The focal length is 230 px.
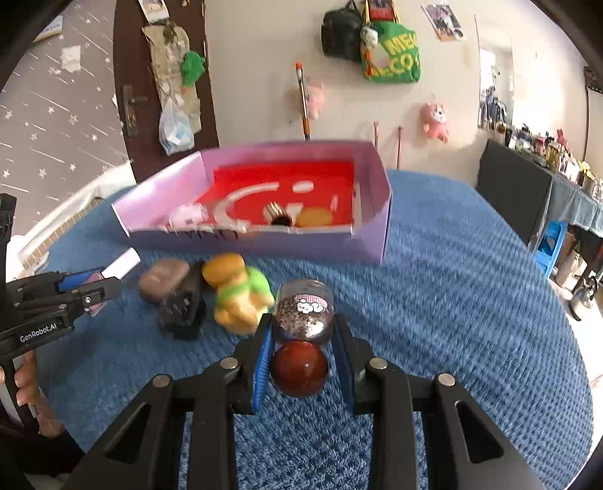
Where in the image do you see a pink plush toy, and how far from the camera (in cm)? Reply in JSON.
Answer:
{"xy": [435, 121], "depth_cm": 96.0}

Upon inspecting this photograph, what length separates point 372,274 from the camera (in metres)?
0.19

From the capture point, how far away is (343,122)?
117.0 cm

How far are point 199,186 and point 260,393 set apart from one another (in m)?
0.41

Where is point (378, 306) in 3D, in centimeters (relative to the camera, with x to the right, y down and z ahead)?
(5.6, 3.2, 16.0)

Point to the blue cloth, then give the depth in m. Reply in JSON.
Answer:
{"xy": [452, 301], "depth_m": 0.153}

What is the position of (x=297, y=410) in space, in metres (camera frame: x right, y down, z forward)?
(-0.002, 0.082, 0.109)

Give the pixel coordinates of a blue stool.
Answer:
(552, 247)

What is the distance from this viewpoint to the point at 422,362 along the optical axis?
121 mm

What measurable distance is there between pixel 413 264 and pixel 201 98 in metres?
1.54

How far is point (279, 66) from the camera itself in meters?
1.00

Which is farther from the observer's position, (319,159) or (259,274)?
(319,159)

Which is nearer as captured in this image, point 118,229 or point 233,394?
point 233,394

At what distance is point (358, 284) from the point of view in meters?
0.18

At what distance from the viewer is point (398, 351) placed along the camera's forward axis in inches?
5.11

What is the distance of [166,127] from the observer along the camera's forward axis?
0.82 meters

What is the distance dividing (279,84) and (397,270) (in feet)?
4.64

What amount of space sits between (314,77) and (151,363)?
4.761 feet

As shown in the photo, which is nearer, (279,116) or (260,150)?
(260,150)

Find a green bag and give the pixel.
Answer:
[392,56]

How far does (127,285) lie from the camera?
0.652 ft
